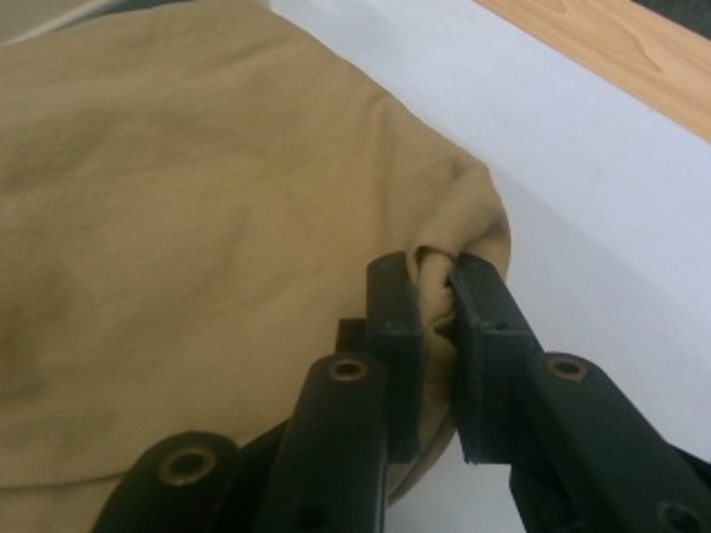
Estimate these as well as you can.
Query: distance camera pixel column 205, row 278
A. 7.9 cm B. 35.9 cm C. 16.8 cm D. 3.7 cm
Result: C
Query: distance camera pixel column 245, row 476
A. 5.9 cm B. 3.4 cm
Result: A
Query: distance camera pixel column 507, row 167
A. 101.3 cm B. 26.2 cm C. 51.5 cm
Result: B
